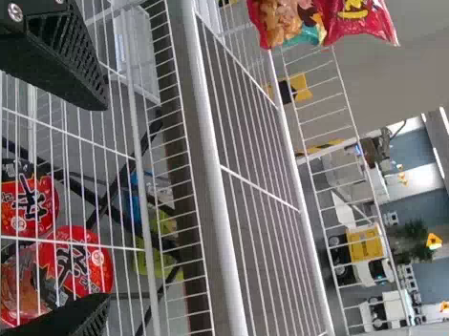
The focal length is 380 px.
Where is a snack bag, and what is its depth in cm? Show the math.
Pixel: (340, 4)
Edge pixels: (248, 11), (385, 7)
Size in pixels = sqrt((385 - 248)**2 + (11 - 7)**2) = 137 px
True size ~ 19.1 cm
Distance from the camera = focal length * true size / size in pixels = 380 * 19.1 / 137 = 53.0 cm
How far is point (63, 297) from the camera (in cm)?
52.8
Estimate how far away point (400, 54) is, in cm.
161.2
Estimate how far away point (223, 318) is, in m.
0.565
